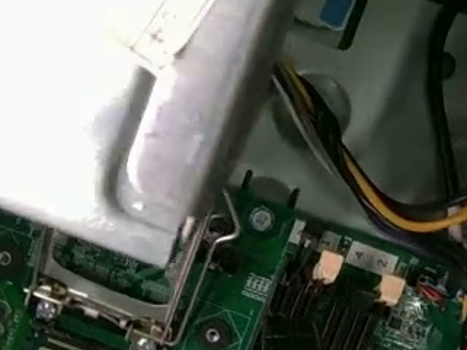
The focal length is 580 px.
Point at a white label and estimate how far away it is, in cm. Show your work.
Location: (364, 256)
Edges: (348, 251), (395, 268)
Apparent span = sqrt((395 - 348)**2 + (268 - 251)**2) = 50 px
Physical span ~ 1.7 cm
Depth = focal length * physical span / apparent span = 580 * 1.7 / 50 = 19.7 cm
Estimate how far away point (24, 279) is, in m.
0.20
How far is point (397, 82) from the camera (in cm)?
20.3
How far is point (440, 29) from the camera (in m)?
0.20
